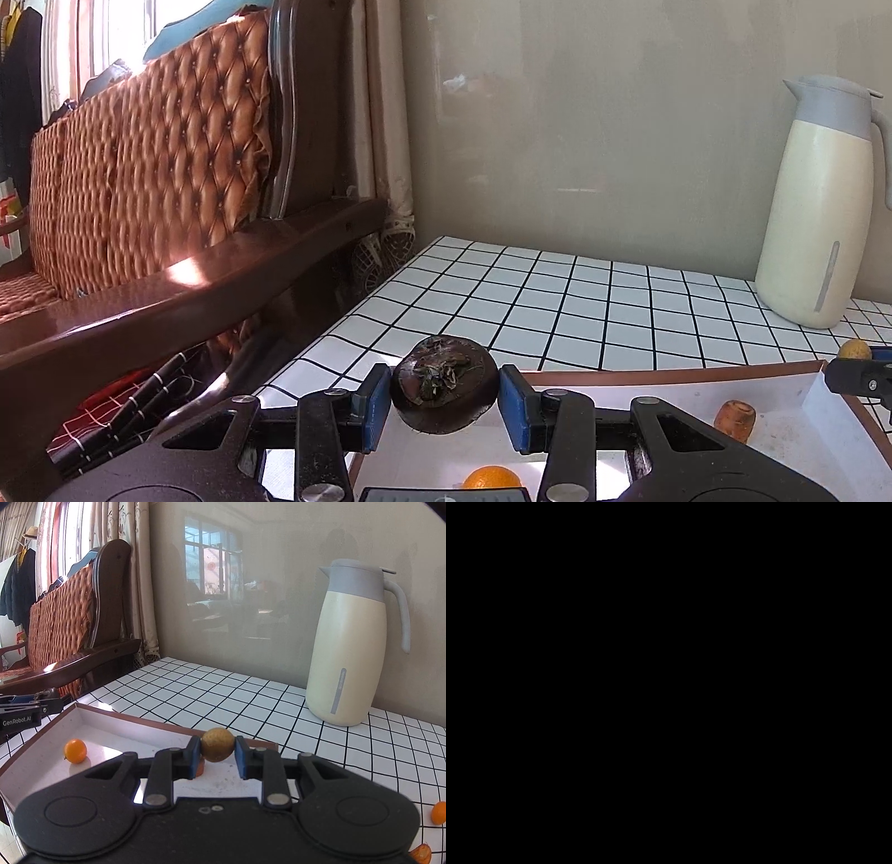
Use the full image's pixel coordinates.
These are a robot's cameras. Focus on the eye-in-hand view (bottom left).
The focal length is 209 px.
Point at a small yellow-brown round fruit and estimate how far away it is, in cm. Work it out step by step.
Location: (217, 745)
Edges: (218, 727), (218, 761)
Apparent size = 761 - 727 = 34 px
True size: about 2.3 cm
Depth = focal length * true size / apparent size = 209 * 2.3 / 34 = 14.1 cm
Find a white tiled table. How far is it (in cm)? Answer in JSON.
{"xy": [222, 696], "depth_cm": 40.3}
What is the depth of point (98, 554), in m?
0.430
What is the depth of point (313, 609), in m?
0.375
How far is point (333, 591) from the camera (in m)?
0.254
